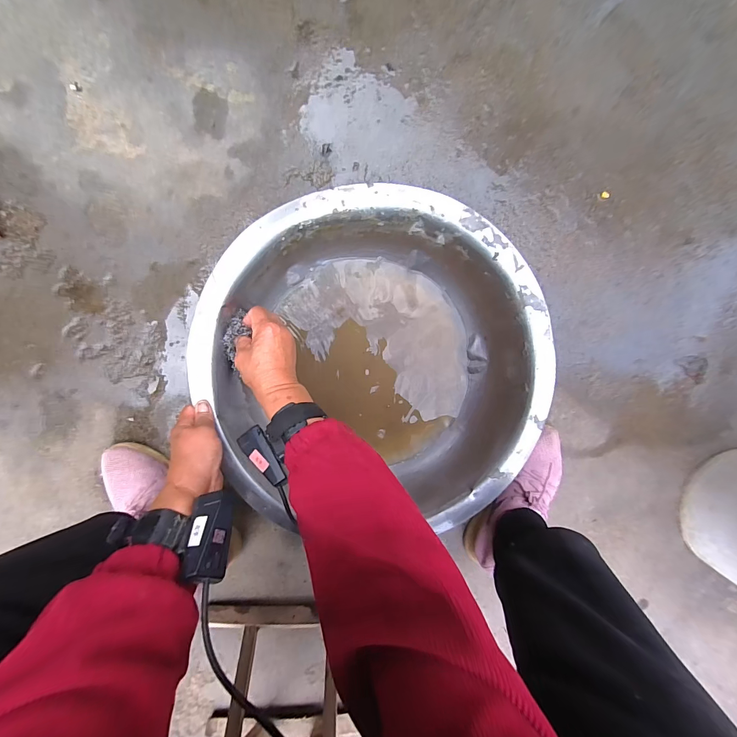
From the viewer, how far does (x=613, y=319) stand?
58.0 cm

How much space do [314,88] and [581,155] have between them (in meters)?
0.42

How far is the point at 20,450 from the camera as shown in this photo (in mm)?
528

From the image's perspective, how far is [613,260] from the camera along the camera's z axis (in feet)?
1.85

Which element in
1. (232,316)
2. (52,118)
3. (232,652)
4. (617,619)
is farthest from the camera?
(232,652)

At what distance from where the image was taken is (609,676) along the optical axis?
232 millimetres

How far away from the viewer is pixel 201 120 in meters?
0.49

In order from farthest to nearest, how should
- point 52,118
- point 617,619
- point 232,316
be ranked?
point 52,118 > point 232,316 > point 617,619

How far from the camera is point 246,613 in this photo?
0.56 metres

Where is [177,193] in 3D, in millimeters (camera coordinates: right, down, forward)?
(-281, -257, 507)

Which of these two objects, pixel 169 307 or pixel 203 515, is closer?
pixel 203 515

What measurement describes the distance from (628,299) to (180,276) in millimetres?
724

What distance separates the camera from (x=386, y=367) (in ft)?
1.89

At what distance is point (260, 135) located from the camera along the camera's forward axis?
0.50 metres

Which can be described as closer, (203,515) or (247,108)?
(203,515)

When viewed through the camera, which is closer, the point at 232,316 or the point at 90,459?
the point at 232,316

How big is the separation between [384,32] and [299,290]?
397 mm

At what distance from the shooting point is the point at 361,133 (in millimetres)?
507

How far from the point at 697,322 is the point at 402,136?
577 mm

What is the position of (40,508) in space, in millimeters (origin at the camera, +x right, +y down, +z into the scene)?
(-515, 220, 541)

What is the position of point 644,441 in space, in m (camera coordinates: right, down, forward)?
(0.477, 0.127, 0.596)

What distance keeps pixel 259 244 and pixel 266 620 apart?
22.56 inches

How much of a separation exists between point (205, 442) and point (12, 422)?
391 mm
